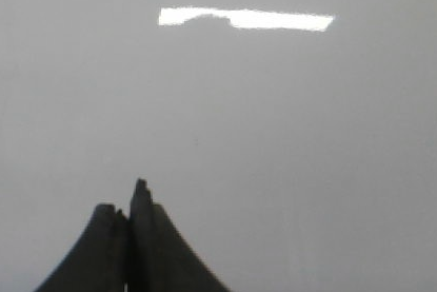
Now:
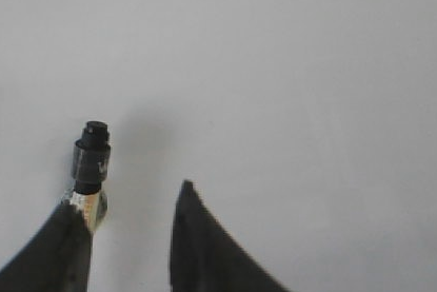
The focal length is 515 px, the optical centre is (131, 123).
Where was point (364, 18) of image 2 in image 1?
[352, 77]
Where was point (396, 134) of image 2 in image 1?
[366, 190]
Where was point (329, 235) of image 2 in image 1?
[291, 278]
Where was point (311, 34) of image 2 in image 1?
[303, 80]
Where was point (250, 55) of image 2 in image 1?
[247, 87]
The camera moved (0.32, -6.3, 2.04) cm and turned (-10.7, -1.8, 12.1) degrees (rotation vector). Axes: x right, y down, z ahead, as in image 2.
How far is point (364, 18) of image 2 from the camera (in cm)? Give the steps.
Same point in image 1: (352, 77)
Lens distortion: small
Corrected for the turn = (352, 77) rotated by (10.7, 1.8, -12.1) degrees = (356, -74)
Shift in y = -74 - 18 = -92 px
Pixels from centre = -74 - 123 = -197 px
Depth = (focal length × move down - pixels from centre × move ahead) / shift = (515 × (-6.3) - (-197) × 2.04) / (-92) = (-3244.5 - (-401.88)) / (-92) = -2842.62 / (-92) = 30.9 cm
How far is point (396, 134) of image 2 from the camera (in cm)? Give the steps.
Same point in image 1: (366, 190)
Lens distortion: small
Corrected for the turn = (366, 190) rotated by (10.7, 1.8, -12.1) degrees = (385, 41)
Shift in y = 41 - 134 = -93 px
Pixels from centre = 41 - 123 = -82 px
Depth = (focal length × move down - pixels from centre × move ahead) / shift = (515 × (-6.3) - (-82) × 2.04) / (-93) = (-3244.5 - (-167.28)) / (-93) = -3077.22 / (-93) = 33.1 cm
